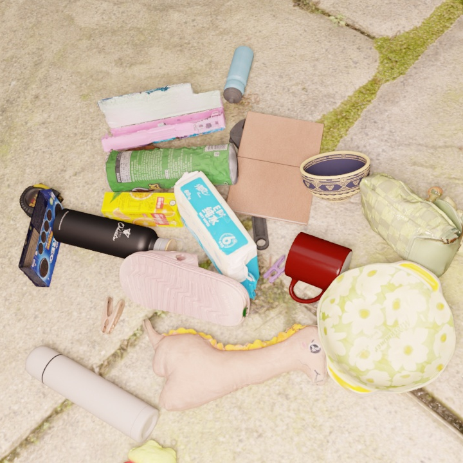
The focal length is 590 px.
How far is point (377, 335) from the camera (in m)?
0.813
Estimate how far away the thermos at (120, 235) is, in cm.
99.6
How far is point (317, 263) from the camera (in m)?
0.874
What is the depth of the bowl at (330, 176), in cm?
97.5
